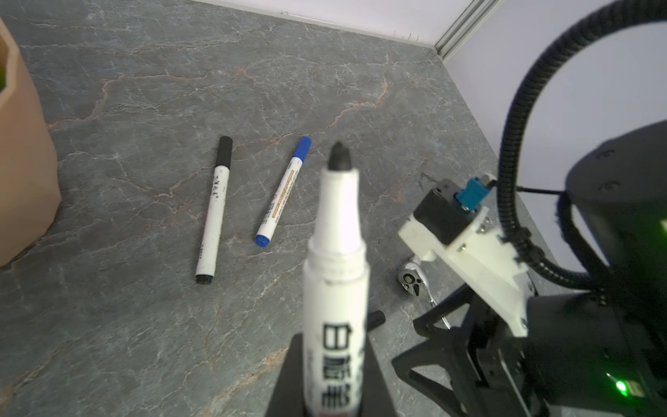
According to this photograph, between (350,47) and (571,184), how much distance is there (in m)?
0.423

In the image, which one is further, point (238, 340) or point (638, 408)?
point (238, 340)

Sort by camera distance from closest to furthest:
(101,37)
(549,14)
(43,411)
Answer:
(43,411), (101,37), (549,14)

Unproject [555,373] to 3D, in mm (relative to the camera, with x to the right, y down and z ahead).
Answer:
(119, 83, 156)

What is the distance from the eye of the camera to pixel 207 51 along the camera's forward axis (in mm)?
315

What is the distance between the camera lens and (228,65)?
322mm

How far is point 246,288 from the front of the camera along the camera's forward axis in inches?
9.50

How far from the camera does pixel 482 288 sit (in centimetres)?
16.8

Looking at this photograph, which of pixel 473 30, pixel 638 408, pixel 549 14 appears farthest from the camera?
pixel 473 30

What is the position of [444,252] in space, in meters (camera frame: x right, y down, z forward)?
(0.070, 0.026, 0.178)

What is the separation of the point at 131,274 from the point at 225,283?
69 mm

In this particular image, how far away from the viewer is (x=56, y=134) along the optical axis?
0.213m

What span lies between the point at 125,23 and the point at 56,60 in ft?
0.264

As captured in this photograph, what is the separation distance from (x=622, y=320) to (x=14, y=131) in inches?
11.92

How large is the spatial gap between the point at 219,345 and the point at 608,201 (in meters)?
0.247

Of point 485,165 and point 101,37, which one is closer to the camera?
point 101,37

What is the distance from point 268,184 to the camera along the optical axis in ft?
0.949

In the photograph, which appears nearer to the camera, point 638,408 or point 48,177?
point 638,408

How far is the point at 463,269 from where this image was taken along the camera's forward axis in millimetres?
170

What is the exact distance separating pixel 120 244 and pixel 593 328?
0.308m

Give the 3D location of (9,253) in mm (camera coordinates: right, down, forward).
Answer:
(-206, 26, 166)

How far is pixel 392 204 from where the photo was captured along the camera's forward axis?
36.7 cm

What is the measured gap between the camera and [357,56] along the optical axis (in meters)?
0.459
